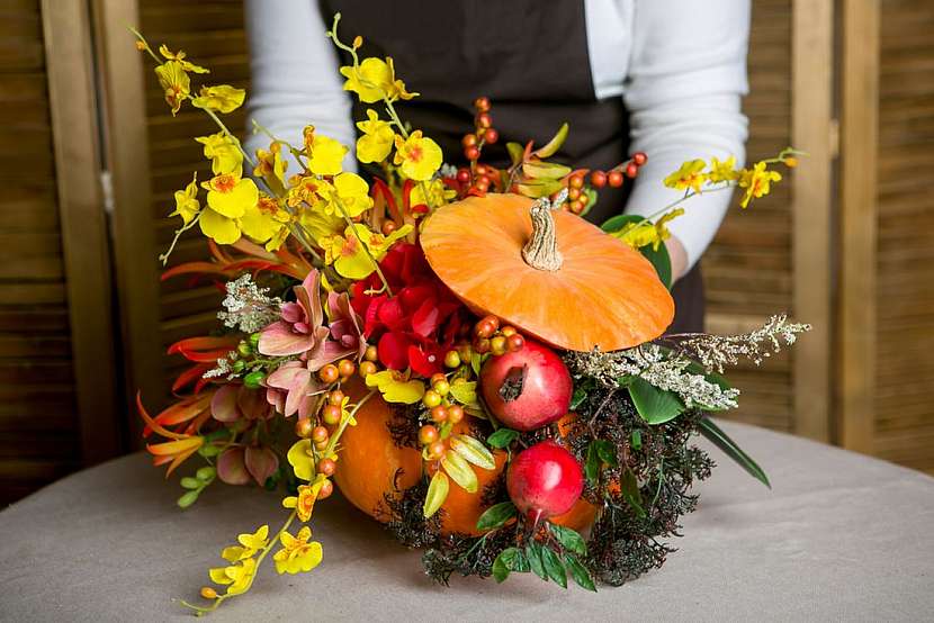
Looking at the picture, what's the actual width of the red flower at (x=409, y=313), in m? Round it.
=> Approx. 0.1 m
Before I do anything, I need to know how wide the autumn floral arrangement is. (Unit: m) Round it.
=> Approx. 0.5 m
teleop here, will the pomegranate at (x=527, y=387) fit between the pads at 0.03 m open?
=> No
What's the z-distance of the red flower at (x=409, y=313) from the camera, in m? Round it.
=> Approx. 1.3 m
